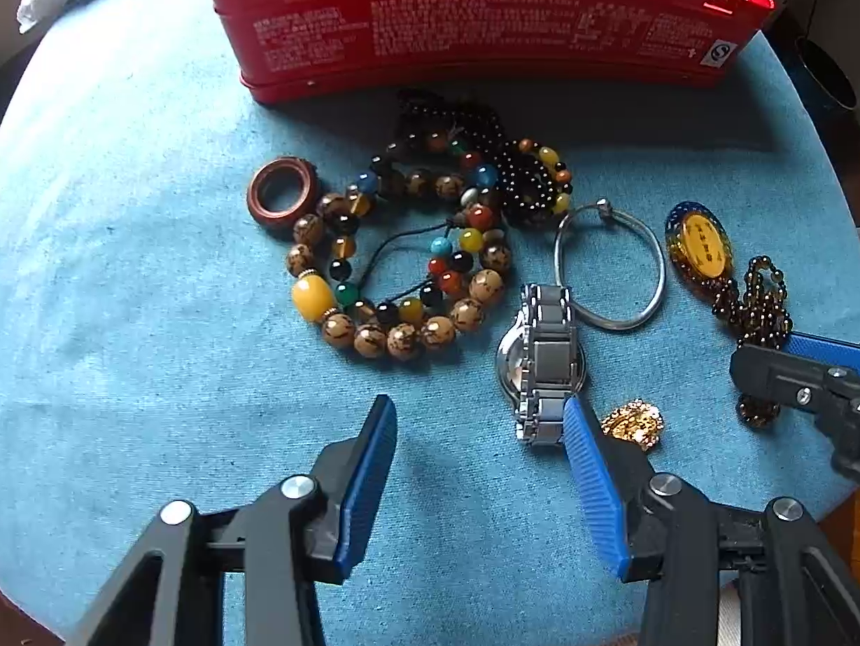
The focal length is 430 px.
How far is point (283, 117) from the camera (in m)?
0.162
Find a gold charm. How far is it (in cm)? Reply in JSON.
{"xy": [637, 421], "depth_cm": 14.0}
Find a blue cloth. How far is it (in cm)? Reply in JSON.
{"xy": [136, 358], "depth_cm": 12.9}
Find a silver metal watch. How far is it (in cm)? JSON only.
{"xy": [540, 358], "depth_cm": 13.3}
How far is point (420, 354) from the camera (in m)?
0.144
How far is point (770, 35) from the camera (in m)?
0.842
